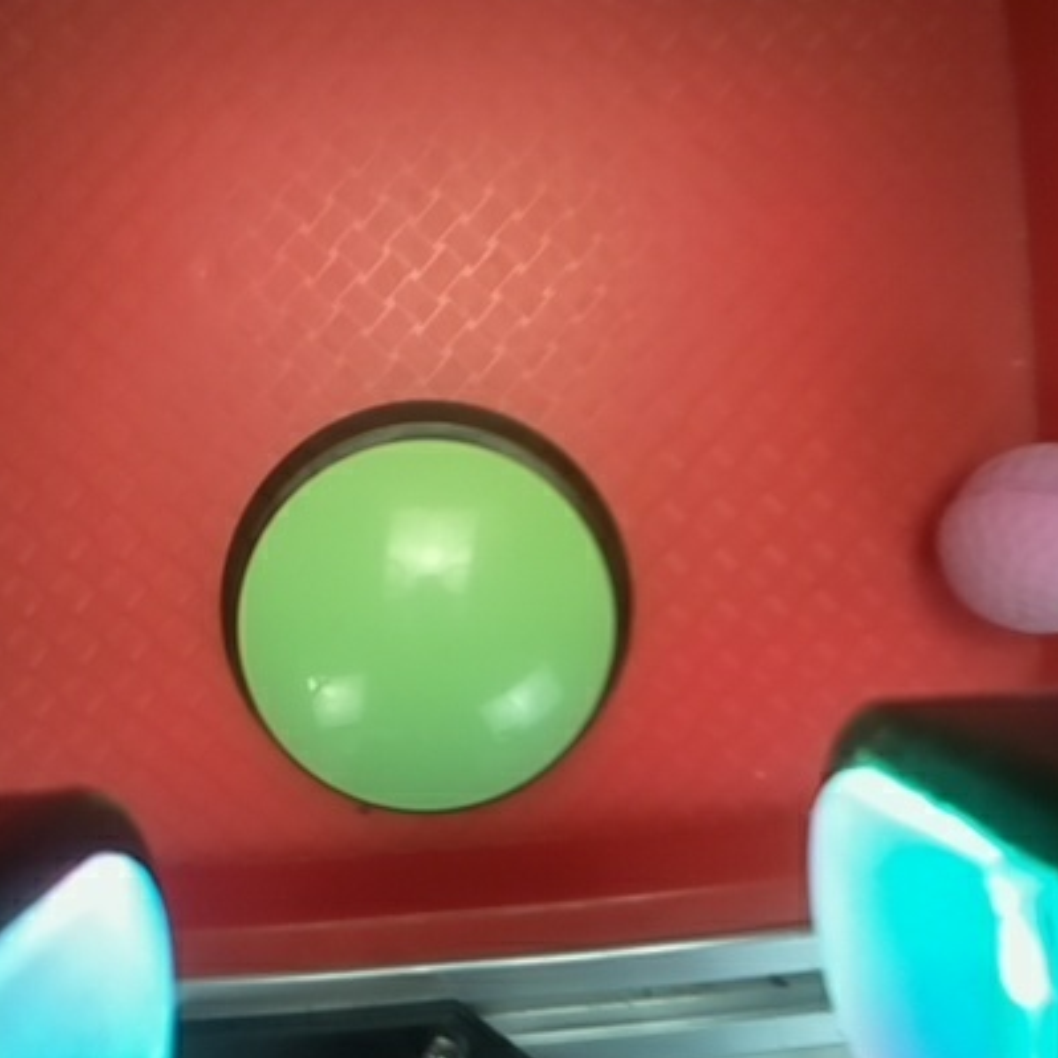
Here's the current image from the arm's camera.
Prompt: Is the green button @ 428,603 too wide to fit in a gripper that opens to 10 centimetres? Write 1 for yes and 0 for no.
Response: 0

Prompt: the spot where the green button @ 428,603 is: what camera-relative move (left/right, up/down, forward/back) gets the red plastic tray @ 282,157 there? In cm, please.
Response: right: 3.5, down: 9.5, back: 3.0

